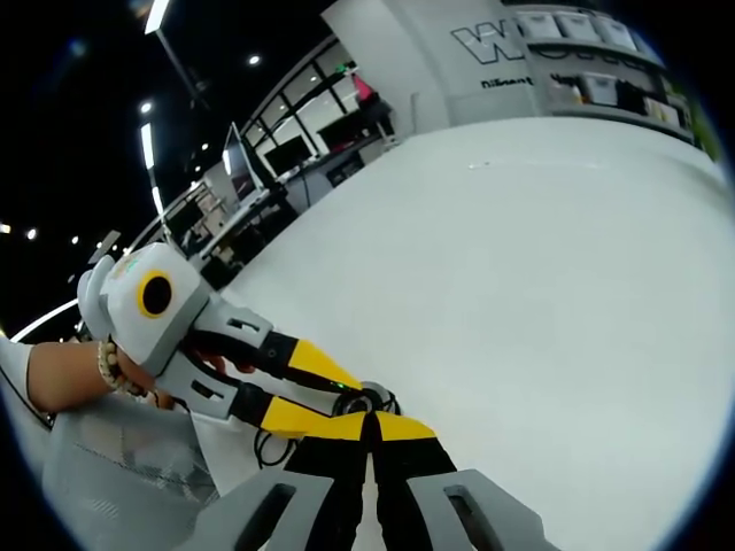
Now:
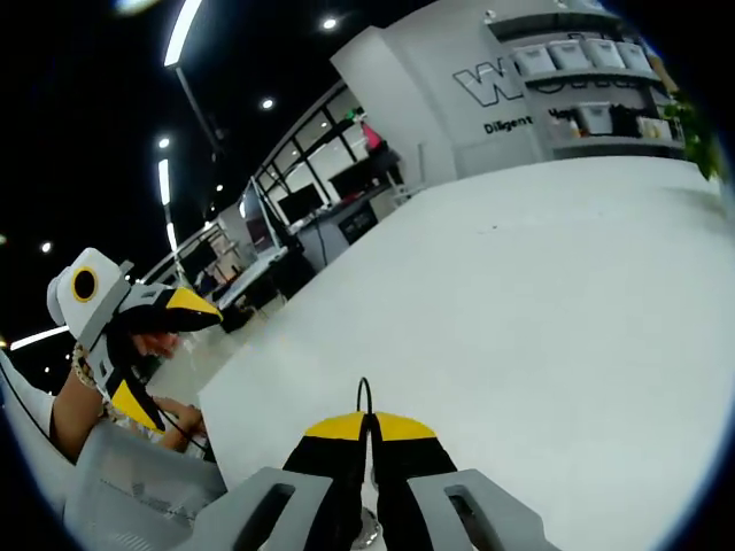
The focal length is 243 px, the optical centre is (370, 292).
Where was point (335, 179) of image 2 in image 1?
[324, 131]
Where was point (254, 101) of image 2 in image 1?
[240, 57]
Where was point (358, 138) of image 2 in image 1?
[350, 92]
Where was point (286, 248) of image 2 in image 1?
[268, 191]
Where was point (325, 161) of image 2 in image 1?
[314, 114]
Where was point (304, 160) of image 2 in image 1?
[293, 114]
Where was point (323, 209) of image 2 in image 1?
[311, 160]
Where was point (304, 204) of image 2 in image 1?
[292, 157]
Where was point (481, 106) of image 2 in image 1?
[480, 63]
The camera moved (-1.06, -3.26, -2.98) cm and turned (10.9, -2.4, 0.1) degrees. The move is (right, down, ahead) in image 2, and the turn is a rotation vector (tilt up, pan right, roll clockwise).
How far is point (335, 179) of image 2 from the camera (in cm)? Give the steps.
Match in image 1: (324, 131)
Lens distortion: too large to triangulate
Estimated depth ~ 320.6 cm
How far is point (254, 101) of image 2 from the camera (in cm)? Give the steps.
Match in image 1: (240, 57)
Lens distortion: too large to triangulate
Estimated depth ~ 228.1 cm
